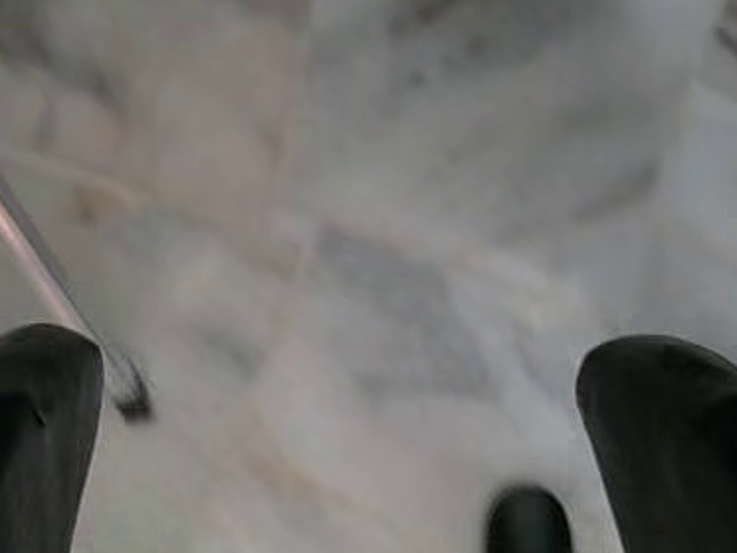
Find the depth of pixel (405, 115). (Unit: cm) 68
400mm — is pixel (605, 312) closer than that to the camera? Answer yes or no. No.
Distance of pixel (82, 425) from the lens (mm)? 90
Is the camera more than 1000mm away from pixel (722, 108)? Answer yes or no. No.
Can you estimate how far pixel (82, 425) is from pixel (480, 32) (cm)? 66
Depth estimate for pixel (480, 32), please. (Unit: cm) 69
